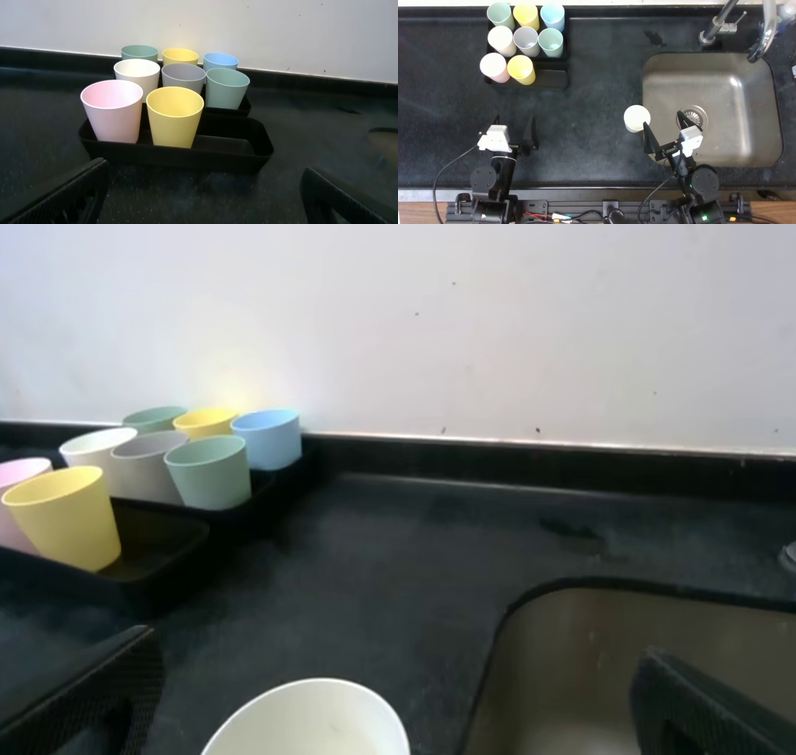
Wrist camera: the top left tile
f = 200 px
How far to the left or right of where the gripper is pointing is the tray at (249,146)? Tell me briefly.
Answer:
7.7 cm right to line up with the tray at (249,146).
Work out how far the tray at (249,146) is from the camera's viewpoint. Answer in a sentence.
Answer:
It's about 32.9 cm away.
